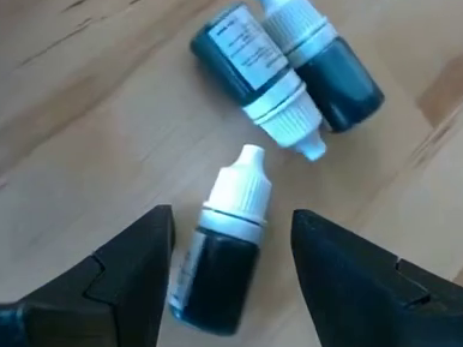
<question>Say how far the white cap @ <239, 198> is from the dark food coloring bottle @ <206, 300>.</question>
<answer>26 millimetres.</answer>
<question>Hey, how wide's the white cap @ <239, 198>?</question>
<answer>14 millimetres.</answer>
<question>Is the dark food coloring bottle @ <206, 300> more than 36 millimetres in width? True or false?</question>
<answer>False.</answer>
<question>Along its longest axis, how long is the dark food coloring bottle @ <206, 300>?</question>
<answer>48 millimetres.</answer>
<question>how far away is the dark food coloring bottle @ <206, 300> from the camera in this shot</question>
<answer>95 millimetres.</answer>
